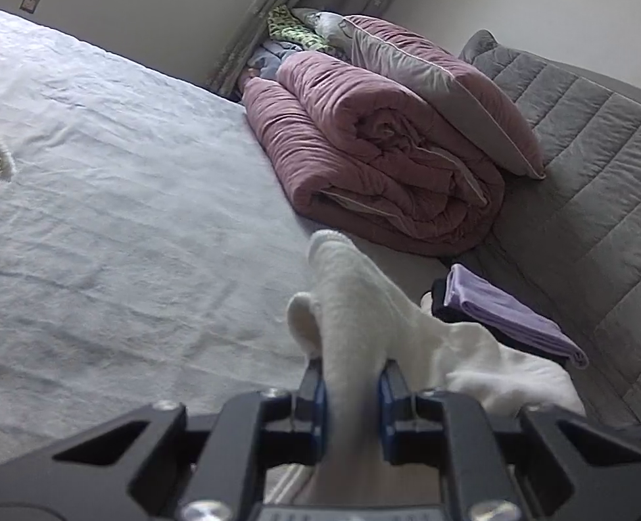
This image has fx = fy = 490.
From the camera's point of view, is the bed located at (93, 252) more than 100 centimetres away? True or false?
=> false
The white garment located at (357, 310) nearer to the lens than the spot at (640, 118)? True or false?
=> true
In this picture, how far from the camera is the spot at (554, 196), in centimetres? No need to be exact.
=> About 106 centimetres.
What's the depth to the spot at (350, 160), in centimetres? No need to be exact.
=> Estimated at 97 centimetres.
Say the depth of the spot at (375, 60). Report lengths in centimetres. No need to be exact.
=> 119 centimetres, roughly.
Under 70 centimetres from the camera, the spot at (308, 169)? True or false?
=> false
